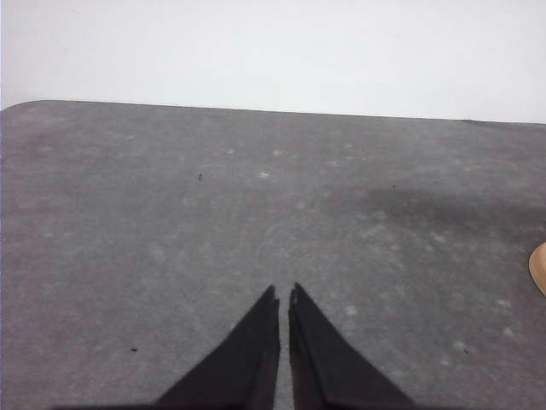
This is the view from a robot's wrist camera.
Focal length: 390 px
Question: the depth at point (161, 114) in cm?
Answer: 66.0 centimeters

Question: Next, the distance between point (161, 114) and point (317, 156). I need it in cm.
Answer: 29.3 centimeters

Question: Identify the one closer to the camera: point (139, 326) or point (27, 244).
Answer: Point (139, 326)

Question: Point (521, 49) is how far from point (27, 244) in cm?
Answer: 76.9 centimeters

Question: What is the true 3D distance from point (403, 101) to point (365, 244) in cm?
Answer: 43.0 centimeters

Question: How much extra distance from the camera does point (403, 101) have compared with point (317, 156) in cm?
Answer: 16.1 centimeters

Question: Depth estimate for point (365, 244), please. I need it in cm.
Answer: 36.8 centimeters

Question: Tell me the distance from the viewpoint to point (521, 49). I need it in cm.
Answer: 66.5 centimeters

